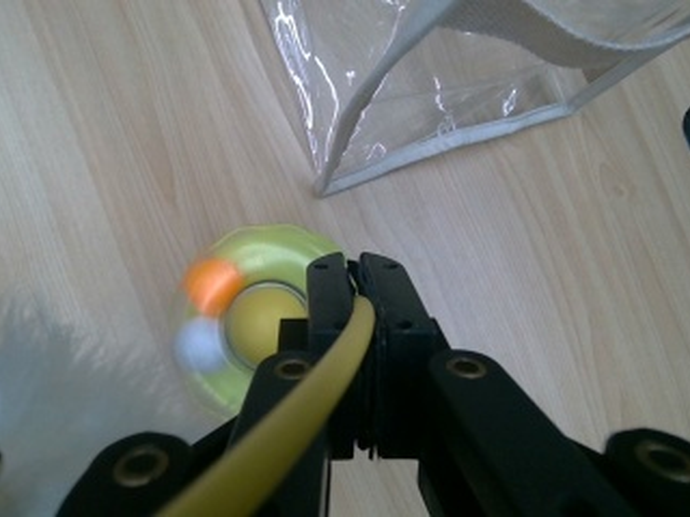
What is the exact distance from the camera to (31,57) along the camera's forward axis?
0.875 feet

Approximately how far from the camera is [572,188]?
0.347m

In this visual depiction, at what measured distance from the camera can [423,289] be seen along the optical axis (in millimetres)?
312

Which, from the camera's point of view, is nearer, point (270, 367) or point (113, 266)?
point (270, 367)

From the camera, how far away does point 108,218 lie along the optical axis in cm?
26.9

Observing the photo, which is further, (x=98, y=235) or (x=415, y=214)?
(x=415, y=214)

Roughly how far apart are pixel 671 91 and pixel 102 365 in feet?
1.476

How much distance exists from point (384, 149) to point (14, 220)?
23.0 centimetres

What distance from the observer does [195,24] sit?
0.958ft

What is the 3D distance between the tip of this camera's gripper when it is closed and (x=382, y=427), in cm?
3.9

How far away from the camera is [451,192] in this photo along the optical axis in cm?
32.3

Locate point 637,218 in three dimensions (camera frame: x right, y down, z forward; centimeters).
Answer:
(21.4, -2.9, 35.8)

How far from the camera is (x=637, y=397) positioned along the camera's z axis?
34.3 centimetres

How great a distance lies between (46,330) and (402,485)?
0.234 m

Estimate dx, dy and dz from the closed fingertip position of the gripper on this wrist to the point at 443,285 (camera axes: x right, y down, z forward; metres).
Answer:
(0.063, 0.011, 0.203)

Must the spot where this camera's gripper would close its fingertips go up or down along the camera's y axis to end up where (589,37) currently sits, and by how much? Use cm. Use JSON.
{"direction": "up", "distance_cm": 7.7}

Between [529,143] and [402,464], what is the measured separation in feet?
0.776

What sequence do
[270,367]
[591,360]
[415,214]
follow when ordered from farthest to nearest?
[591,360], [415,214], [270,367]

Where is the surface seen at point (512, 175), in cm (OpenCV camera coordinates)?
(11.6, -5.8, 33.6)

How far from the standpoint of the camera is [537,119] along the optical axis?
0.340 metres

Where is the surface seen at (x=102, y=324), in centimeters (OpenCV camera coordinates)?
(-14.1, 3.8, 26.3)

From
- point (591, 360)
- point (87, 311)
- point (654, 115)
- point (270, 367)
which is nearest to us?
point (270, 367)

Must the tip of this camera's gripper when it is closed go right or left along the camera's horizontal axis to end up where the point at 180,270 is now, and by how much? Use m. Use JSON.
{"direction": "left", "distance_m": 0.101}

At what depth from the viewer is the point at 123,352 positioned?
265mm

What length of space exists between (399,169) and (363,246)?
5.9 centimetres

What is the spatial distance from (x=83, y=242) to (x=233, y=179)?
9.6cm
